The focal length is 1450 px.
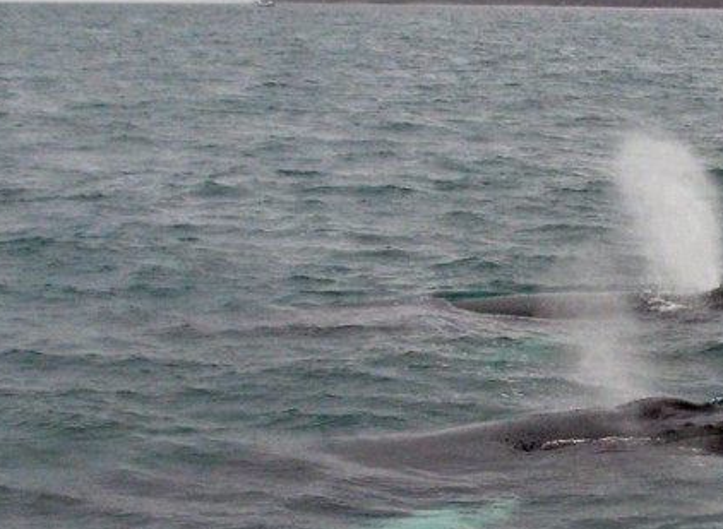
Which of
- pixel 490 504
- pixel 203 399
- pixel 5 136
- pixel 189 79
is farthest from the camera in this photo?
pixel 189 79

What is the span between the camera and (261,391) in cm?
1880

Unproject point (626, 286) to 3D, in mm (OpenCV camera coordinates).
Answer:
(4688, 387, 25524)

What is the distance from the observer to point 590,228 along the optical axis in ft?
103

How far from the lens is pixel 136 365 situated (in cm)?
2014

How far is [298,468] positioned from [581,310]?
8604mm

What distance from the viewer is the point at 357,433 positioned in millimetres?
16995

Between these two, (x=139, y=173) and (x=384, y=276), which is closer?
(x=384, y=276)

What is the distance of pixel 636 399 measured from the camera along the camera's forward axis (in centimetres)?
1720

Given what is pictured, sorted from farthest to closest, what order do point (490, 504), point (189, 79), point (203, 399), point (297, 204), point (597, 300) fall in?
point (189, 79), point (297, 204), point (597, 300), point (203, 399), point (490, 504)

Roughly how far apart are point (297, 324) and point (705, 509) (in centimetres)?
975

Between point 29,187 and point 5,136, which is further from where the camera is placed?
point 5,136

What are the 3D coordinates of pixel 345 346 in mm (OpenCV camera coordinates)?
(-233, 1192, 21134)

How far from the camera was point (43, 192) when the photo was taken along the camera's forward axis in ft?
118

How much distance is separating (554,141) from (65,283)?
2557 cm

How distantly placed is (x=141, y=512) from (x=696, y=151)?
109ft

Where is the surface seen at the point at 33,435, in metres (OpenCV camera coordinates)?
(-3.78, 1.99, 17.15)

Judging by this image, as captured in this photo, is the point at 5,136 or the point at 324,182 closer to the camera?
the point at 324,182

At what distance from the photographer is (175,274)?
85.4ft

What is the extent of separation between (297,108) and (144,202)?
25.4 meters

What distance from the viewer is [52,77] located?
73.7 m

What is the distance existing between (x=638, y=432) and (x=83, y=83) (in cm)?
5800

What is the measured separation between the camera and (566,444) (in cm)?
1566
